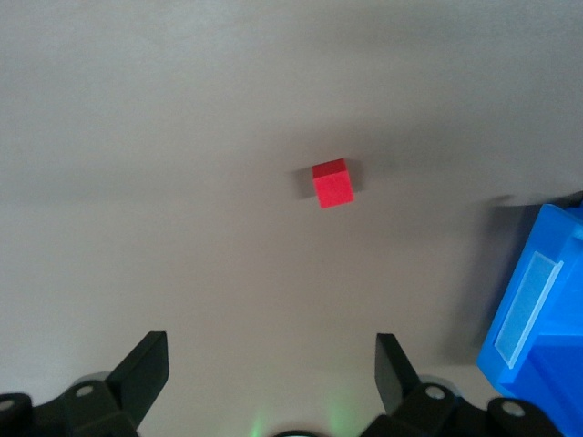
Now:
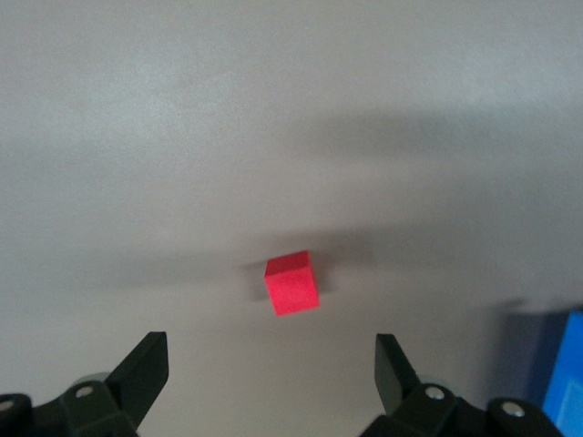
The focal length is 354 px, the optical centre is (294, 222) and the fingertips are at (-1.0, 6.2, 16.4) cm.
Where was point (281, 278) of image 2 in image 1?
[324, 179]
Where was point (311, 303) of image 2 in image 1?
[348, 198]
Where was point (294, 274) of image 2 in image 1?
[334, 176]
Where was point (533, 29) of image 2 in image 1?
out of view
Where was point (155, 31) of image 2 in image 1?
out of view
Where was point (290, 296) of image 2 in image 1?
[331, 192]
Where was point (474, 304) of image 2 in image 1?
[471, 199]
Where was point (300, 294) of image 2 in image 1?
[339, 191]
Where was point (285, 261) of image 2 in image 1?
[327, 167]
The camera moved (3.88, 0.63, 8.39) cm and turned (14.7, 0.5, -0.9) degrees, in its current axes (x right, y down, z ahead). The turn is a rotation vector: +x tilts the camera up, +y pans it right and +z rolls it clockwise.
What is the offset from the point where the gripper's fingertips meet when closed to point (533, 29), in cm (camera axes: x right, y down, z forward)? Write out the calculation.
Match in image 1: out of view, so can't triangulate
Estimated depth ~ 23.7 cm
Right of the camera ~ 16.2 cm
Down from the camera ~ -13.0 cm
Offset = (right, down, depth) - fingertips = (16.2, -13.0, 23.7) - (-1.0, 6.2, 16.4) = (17.2, -19.2, 7.3) cm
Between the fingers? no
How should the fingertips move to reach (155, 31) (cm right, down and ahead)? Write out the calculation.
Match in image 1: out of view, so can't triangulate
Estimated depth ~ 24.1 cm
Right of the camera ~ -9.6 cm
Down from the camera ~ -13.2 cm
Offset = (right, down, depth) - fingertips = (-9.6, -13.2, 24.1) - (-1.0, 6.2, 16.4) = (-8.6, -19.4, 7.7) cm
Between the fingers? no
